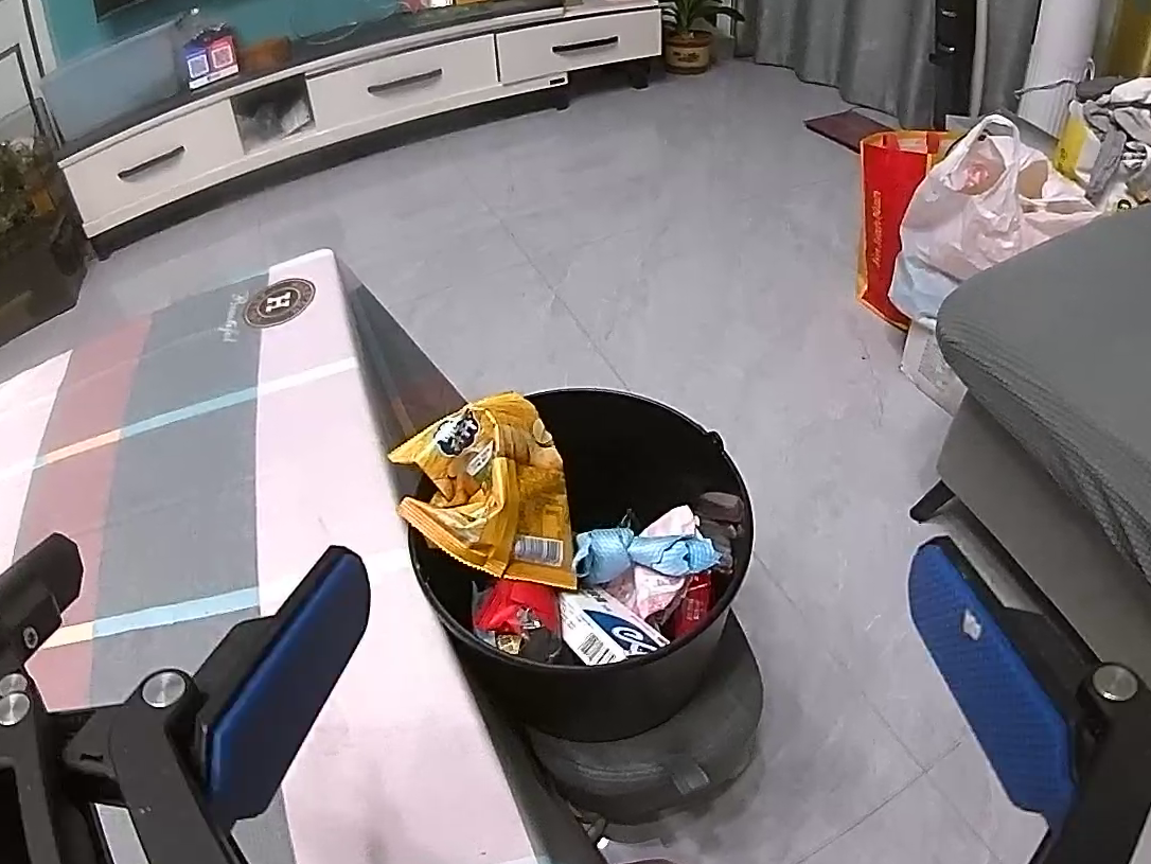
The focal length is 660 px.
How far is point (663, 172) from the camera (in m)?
1.729
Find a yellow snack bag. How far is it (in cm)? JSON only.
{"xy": [497, 513], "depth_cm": 37.1}
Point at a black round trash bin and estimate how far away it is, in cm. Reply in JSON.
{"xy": [639, 456], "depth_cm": 49.8}
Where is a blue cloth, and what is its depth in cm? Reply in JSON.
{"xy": [603, 551], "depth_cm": 43.0}
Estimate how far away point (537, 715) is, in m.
0.396
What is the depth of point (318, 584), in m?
0.092
